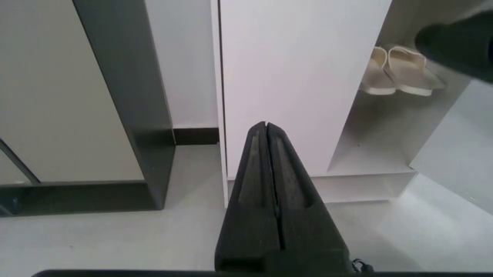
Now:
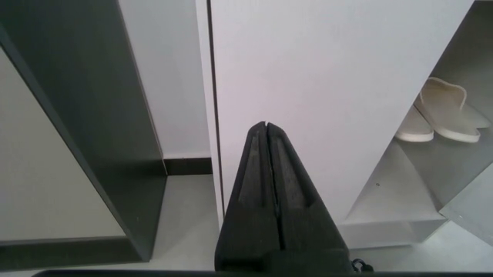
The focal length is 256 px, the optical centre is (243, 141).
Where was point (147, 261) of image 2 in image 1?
[160, 210]
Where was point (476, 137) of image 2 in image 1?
[429, 91]
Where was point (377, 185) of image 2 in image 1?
[358, 145]
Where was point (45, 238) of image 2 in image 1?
[78, 182]
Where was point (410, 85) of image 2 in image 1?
[366, 39]
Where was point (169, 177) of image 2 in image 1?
[177, 146]
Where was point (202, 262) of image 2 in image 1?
[208, 214]
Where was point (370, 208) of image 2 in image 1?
[351, 163]
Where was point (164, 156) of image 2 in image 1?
[173, 126]
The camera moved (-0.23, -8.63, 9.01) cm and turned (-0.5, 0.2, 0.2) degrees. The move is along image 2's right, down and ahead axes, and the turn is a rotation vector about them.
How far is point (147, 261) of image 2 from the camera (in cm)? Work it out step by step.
Same point in image 1: (160, 210)
Lens distortion: small
Without the rotation = (160, 210) rotated by (0.5, -0.2, -0.2) degrees = (159, 208)
Disparity in y = 208 - 261 = -53 px
Pixels from centre = 208 - 141 = 67 px
Depth = (focal length * move down - pixels from centre * move ahead) / disparity = (256 * (-8.63) - 67 * 9.01) / (-53) = (-2209.28 - 603.67) / (-53) = -2812.95 / (-53) = 53.1 cm
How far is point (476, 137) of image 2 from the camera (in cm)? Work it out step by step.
Same point in image 1: (429, 91)
Lens distortion: small
Without the rotation = (429, 91) rotated by (0.5, -0.2, -0.2) degrees = (428, 88)
Disparity in y = 88 - 137 = -49 px
Pixels from centre = 88 - 141 = -53 px
Depth = (focal length * move down - pixels from centre * move ahead) / disparity = (256 * (-8.63) - (-53) * 9.01) / (-49) = (-2209.28 - (-477.53)) / (-49) = -1731.75 / (-49) = 35.3 cm
